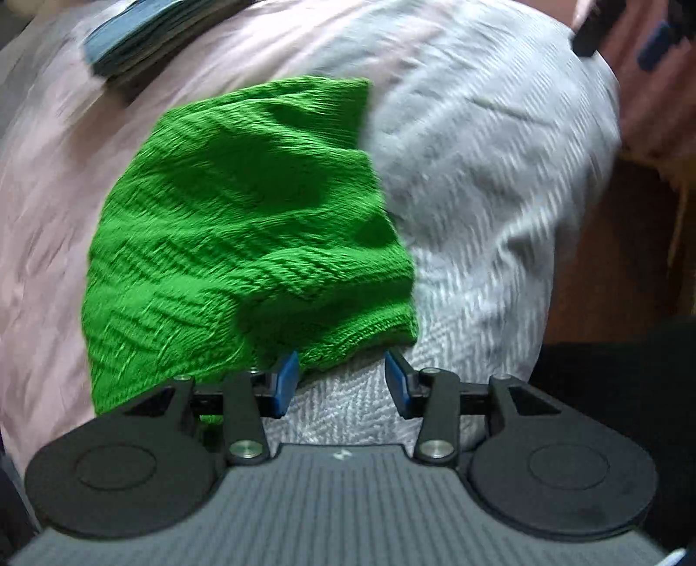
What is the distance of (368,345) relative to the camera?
0.184 metres

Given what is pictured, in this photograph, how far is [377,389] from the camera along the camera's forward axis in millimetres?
177

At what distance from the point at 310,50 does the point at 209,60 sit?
14.5 centimetres

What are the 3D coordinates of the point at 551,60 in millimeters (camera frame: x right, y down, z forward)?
(207, -217, 219)

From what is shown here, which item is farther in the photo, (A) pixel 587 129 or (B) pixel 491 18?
(B) pixel 491 18

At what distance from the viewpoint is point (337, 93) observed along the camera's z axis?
0.247 meters

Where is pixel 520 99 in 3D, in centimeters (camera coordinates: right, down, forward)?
(14.5, -14.7, 20.8)

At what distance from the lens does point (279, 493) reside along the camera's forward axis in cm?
4.9

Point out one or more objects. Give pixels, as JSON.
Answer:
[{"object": "green knitted cloth", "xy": [243, 235]}]

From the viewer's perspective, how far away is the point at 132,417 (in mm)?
64

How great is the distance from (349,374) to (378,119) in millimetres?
197

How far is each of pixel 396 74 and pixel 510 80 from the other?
0.341 feet

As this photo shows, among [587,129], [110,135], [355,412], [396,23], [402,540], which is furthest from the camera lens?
[110,135]

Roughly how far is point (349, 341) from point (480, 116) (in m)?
0.199

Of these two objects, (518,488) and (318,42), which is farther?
(318,42)

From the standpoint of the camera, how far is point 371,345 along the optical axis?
0.610ft

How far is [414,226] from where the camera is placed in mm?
226

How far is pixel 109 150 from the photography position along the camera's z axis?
1.112ft
